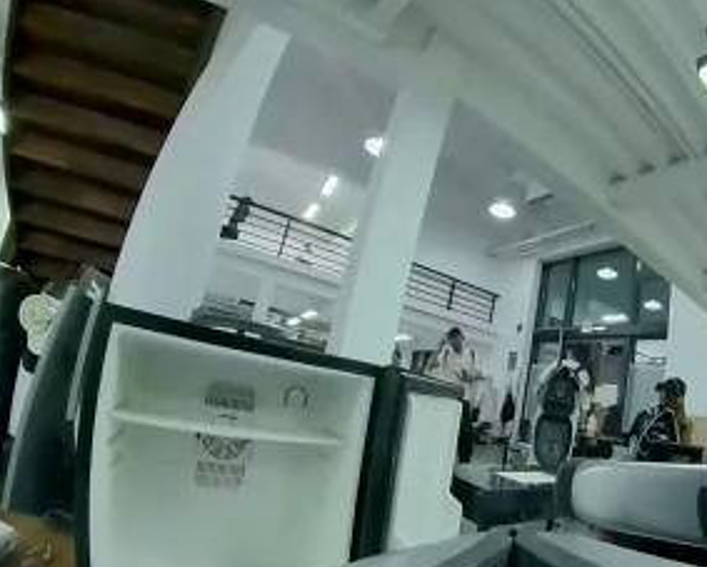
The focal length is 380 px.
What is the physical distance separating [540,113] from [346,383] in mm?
2170

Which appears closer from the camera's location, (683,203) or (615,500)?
(615,500)

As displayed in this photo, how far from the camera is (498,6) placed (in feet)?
5.10

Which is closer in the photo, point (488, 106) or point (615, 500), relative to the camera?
point (615, 500)

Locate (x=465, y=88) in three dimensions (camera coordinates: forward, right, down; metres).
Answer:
(1.905, 0.528, -1.060)

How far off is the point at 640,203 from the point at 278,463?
8.995 feet

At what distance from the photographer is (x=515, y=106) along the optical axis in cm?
201.0

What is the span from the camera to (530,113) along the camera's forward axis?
80.43 inches

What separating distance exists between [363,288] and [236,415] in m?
0.87

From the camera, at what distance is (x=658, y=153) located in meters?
1.87

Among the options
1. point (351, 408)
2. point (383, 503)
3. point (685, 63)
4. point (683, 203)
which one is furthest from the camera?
point (683, 203)

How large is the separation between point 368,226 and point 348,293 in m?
0.29

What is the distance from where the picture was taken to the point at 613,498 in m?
0.10

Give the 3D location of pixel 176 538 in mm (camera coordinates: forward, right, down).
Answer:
(655, -376, 458)

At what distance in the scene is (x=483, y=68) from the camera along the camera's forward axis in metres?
1.95

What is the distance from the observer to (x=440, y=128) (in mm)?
1804

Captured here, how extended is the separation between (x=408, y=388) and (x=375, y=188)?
122.1cm

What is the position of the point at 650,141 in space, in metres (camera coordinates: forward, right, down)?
(1.826, 1.732, -0.990)

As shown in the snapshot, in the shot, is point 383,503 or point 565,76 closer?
point 383,503

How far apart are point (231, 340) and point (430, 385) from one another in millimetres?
374

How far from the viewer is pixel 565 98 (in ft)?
6.15

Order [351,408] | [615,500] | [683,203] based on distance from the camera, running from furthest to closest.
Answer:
[683,203] > [351,408] > [615,500]

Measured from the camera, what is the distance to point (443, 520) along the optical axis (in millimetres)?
774
